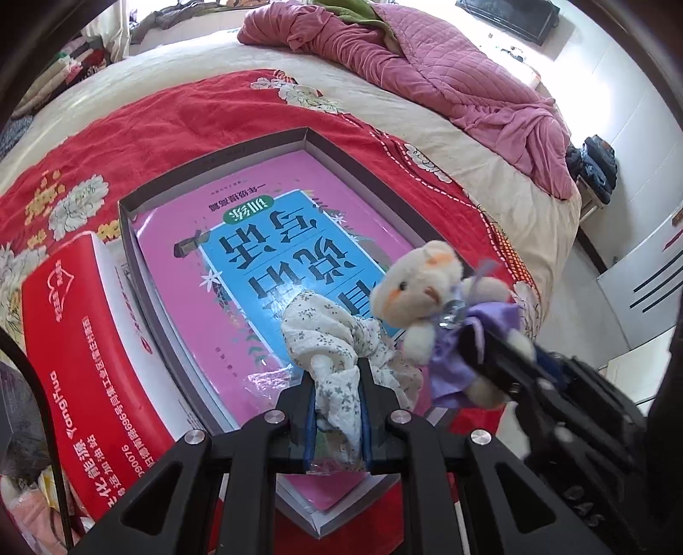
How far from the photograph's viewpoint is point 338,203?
246mm

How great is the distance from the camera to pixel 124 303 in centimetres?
10.8

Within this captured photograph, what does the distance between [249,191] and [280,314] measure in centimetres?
13.1

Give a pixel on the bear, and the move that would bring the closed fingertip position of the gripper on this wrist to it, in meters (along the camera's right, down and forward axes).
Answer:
[423, 290], offset (0.043, -0.039, -0.003)

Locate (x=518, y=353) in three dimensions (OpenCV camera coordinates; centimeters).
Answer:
(7.8, 2.4, 9.3)

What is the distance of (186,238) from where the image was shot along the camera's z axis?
0.631ft

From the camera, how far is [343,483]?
0.138m

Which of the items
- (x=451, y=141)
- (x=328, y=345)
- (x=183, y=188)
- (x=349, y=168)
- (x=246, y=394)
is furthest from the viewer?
(x=451, y=141)

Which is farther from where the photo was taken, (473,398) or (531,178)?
(531,178)

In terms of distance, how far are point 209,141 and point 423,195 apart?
0.278 m

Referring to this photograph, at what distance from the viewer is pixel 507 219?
31.4 cm

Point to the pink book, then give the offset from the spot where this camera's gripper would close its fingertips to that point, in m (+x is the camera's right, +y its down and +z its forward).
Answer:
(239, 239), offset (-0.082, -0.084, 0.073)

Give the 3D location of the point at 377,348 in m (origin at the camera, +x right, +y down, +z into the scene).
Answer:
(0.019, 0.024, 0.124)

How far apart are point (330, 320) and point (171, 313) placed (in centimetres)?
12.9

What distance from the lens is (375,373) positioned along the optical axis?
0.118 metres

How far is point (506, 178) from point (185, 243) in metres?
0.536

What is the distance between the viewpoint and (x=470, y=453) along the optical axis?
60 millimetres

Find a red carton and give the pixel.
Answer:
[86, 342]

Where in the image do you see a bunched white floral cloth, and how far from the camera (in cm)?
[333,333], 11.3 cm

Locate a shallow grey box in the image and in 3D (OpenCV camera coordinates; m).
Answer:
(325,141), at (-0.015, -0.173, 0.252)

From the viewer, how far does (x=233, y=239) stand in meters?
0.203

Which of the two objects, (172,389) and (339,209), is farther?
(339,209)
